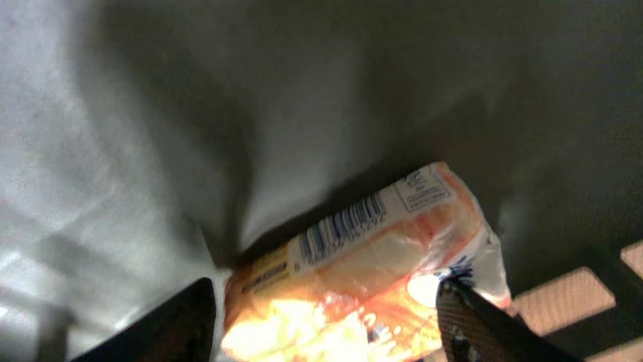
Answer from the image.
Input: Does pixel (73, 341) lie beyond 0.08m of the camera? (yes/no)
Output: yes
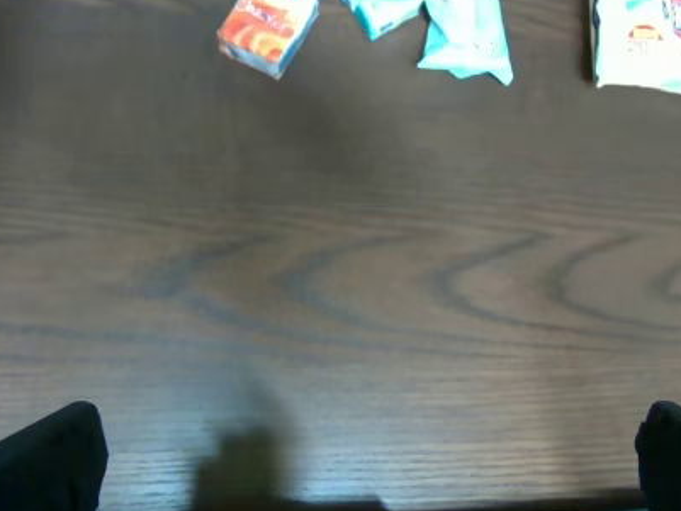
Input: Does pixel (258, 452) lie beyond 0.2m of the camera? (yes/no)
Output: yes
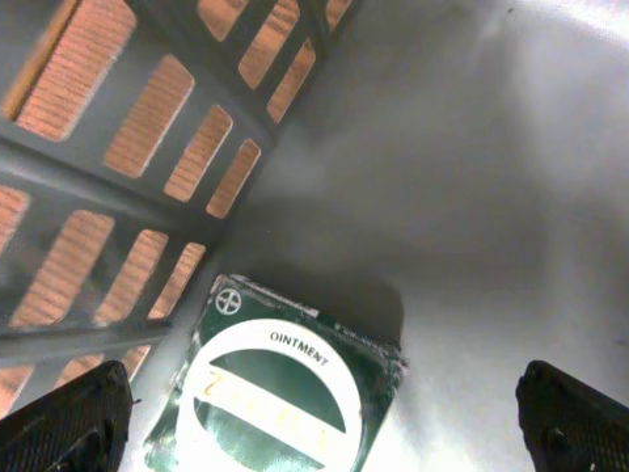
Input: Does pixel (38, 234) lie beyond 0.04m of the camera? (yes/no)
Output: yes
